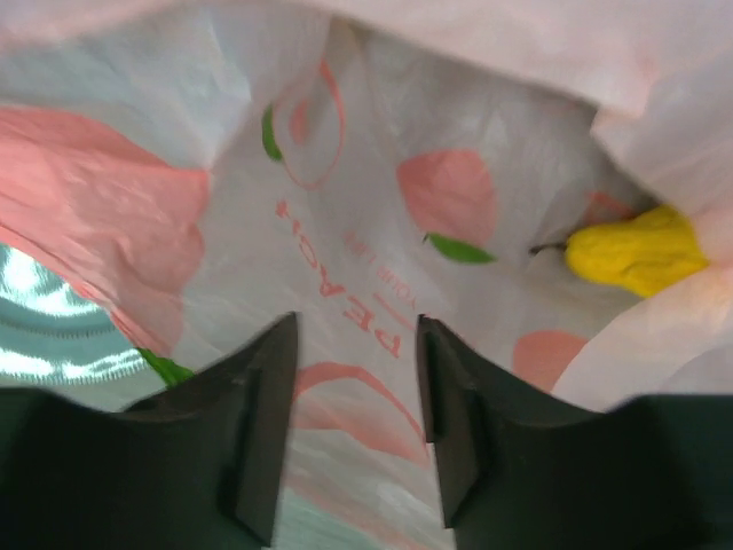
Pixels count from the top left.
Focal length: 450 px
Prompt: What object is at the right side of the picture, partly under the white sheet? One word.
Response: Pear

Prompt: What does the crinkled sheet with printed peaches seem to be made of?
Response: Thin plastic

Prompt: The yellow plastic fruit located at x=636, y=251 farther than pixel x=607, y=73 by? Reply in plain English.
Response: In this image, the yellow plastic fruit located at x=636, y=251 is behind pixel x=607, y=73 by roughly 84 mm.

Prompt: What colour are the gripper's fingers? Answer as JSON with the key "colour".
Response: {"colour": "black"}

